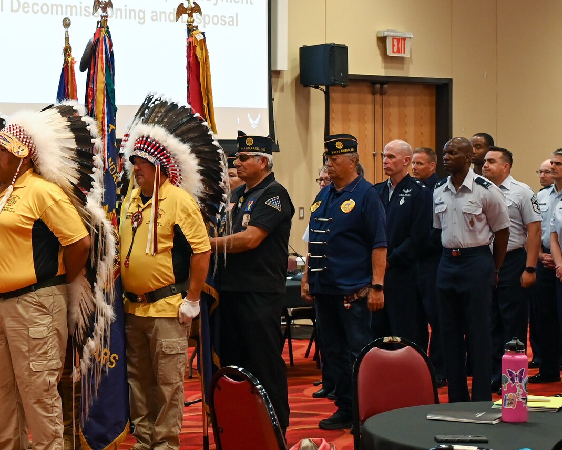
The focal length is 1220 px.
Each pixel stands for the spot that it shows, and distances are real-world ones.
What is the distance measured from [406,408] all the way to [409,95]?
827cm

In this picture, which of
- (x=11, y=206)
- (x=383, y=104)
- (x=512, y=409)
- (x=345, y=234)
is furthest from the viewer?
(x=383, y=104)

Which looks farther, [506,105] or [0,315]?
[506,105]

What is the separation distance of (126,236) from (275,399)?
114cm

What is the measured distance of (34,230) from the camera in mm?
5288

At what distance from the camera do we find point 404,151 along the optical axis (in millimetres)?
7733

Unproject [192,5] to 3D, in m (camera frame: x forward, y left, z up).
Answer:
(7.10, 0.52, 1.29)

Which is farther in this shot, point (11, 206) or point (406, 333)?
point (406, 333)

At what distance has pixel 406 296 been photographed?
7.65 meters

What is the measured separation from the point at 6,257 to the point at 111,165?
1.34m

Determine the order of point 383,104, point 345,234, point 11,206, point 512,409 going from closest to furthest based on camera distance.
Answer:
point 512,409 < point 11,206 < point 345,234 < point 383,104

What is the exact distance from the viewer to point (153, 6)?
988 centimetres

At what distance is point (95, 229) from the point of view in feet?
18.7

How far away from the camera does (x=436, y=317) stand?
714cm

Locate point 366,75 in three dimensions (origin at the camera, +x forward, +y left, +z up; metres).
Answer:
(11.57, -0.81, 1.41)

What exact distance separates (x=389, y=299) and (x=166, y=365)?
2.18 metres

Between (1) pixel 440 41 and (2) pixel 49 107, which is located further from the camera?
(1) pixel 440 41

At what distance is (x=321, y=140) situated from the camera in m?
11.2

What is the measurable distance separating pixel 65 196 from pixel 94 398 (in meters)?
1.21

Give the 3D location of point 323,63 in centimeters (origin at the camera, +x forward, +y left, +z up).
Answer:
(1069, -37, 141)

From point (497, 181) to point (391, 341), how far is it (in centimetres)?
312

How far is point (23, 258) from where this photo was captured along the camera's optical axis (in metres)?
5.23

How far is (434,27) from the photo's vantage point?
39.8 feet
